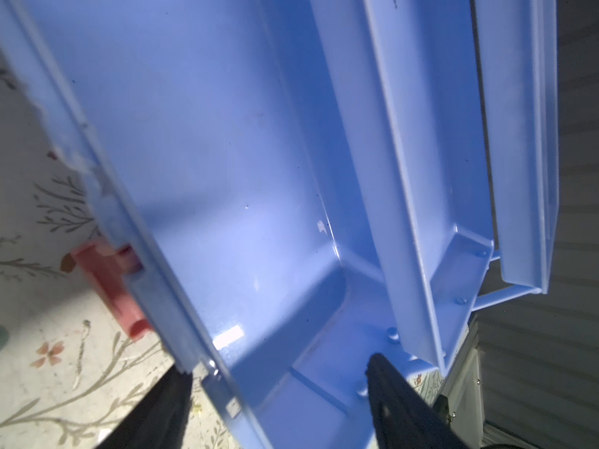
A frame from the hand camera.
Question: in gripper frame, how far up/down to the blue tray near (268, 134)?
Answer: Up by 0.061 metres.

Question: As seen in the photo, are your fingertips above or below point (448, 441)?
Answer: Above.

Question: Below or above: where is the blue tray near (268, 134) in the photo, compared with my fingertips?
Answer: Above.

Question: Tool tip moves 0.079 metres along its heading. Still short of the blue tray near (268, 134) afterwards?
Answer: Yes.

